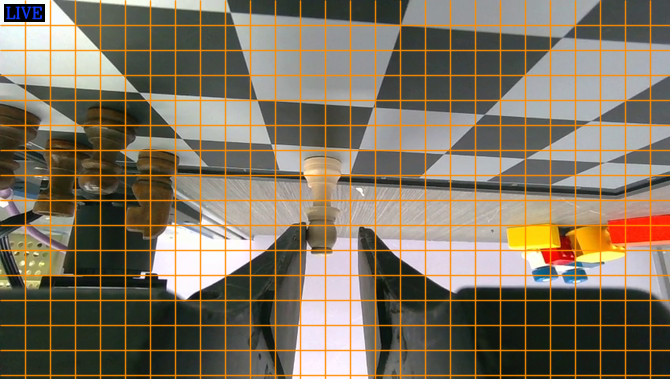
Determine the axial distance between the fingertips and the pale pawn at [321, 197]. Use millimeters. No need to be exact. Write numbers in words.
Nine millimetres
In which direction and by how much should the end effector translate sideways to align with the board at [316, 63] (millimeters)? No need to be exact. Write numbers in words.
Left by two millimetres
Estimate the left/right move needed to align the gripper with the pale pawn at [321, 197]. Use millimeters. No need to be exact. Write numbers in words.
Left by three millimetres
